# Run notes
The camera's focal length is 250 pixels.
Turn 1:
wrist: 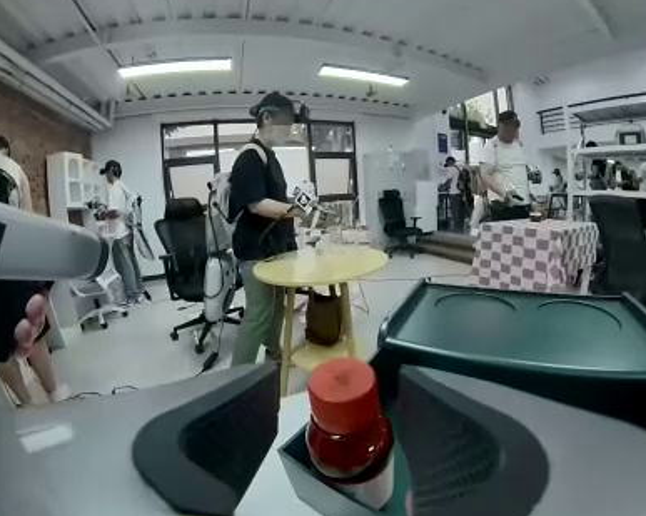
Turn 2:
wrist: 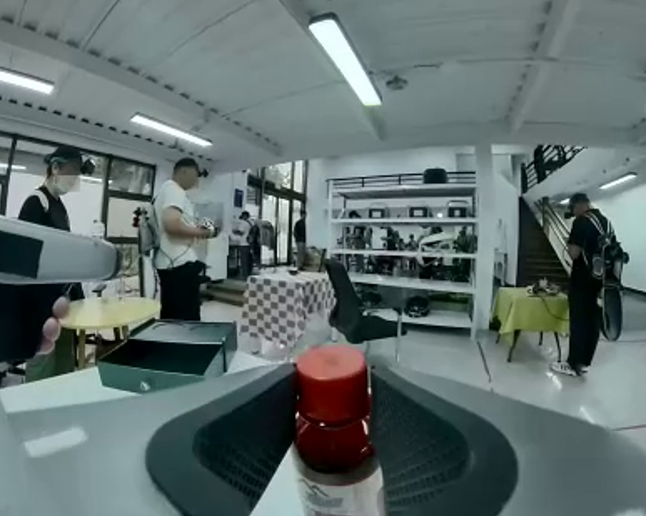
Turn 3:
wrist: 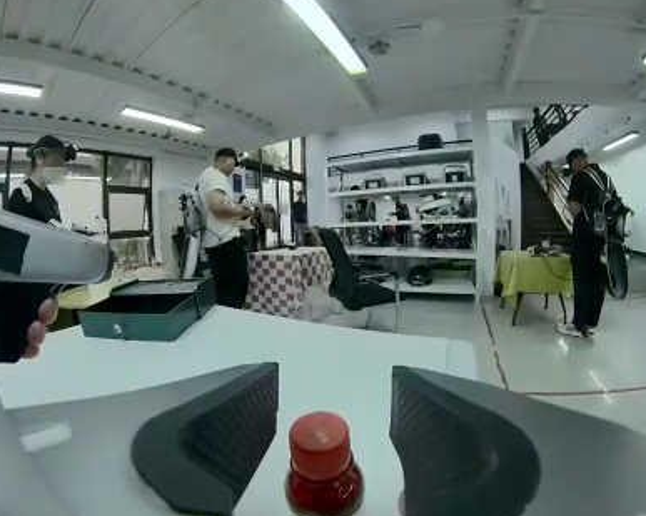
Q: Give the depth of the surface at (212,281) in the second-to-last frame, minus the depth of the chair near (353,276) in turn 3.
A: 3.30m.
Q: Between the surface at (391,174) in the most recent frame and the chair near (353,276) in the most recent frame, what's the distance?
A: Approximately 2.48m.
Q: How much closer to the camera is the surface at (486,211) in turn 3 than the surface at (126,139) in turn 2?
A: 0.71m.
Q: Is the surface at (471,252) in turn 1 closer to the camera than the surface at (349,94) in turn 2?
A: No.
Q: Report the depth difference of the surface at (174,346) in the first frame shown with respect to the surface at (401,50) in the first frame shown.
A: Approximately -0.59m.
